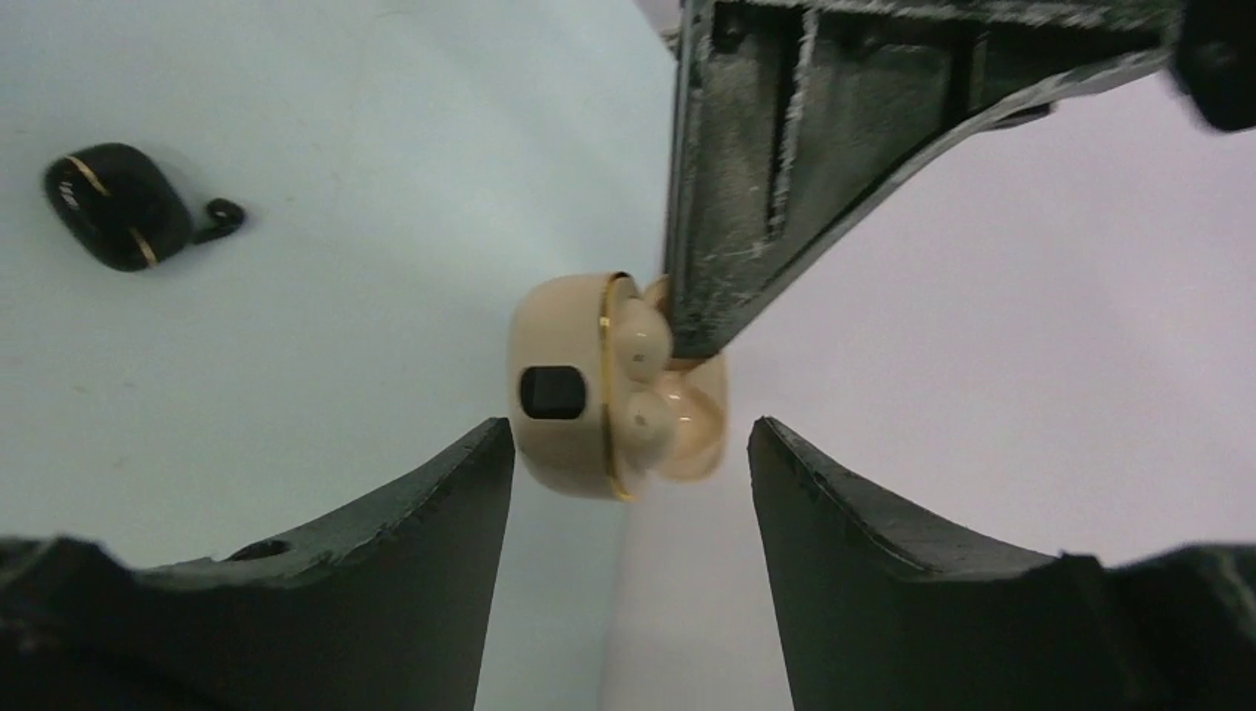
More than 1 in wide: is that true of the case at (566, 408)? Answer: yes
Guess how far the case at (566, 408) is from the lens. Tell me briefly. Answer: Estimated at 5.6 in.
